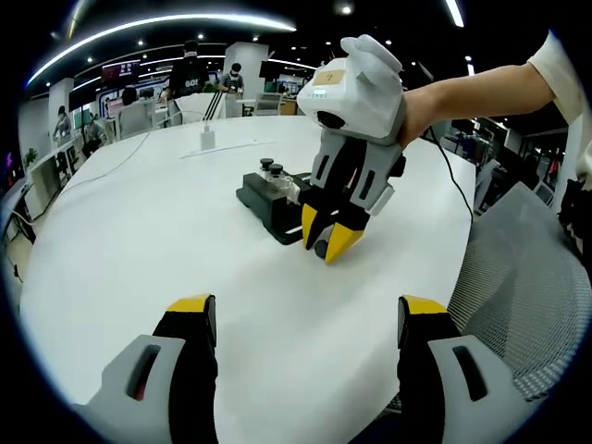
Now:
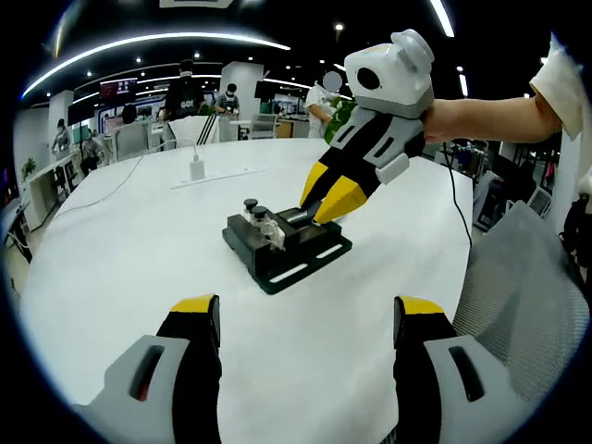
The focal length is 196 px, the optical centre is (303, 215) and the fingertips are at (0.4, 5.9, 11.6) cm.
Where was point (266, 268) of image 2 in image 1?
[281, 221]
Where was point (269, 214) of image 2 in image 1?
[284, 172]
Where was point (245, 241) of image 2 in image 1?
[262, 194]
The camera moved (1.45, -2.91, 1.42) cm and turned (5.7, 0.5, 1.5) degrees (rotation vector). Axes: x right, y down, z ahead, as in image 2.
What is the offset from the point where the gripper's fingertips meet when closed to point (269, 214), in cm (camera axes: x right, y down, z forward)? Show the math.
Same point in image 1: (284, 172)
Lens distortion: small
Corrected for the turn = (284, 172) rotated by (-5.7, -0.5, -1.5) degrees = (282, 193)
Shift in y = 193 - 214 = -21 px
Pixels from centre = 193 - 215 = -22 px
Depth = (focal length · move down - pixels from centre · move ahead) / shift = (196 · (-2.91) - (-22) · 1.42) / (-21) = (-570.36 - (-31.24)) / (-21) = -539.12 / (-21) = 25.7 cm
Right of the camera = (x - centre x) · depth / focal length = (269 - 303) · 25.7 / 196 = -4.5 cm
Down from the camera = (y - centre y) · depth / focal length = (214 - 215) · 25.7 / 196 = -0.1 cm
Offset = (right, down, depth) - fingertips = (-4.5, -0.1, 25.7) - (0.4, 5.9, 11.6) = (-4.9, -6.0, 14.1) cm
Would the fingertips close on that exact spot? no
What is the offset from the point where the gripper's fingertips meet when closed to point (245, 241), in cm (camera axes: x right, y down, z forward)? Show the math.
Same point in image 1: (262, 194)
Lens distortion: too large to triangulate
Estimated depth ≈ 20.7 cm
Right of the camera ≈ -6.3 cm
Down from the camera ≈ 2.9 cm
Offset = (right, down, depth) - fingertips = (-6.3, 2.9, 20.7) - (0.4, 5.9, 11.6) = (-6.7, -3.0, 9.1) cm
Would the fingertips close on that exact spot? no
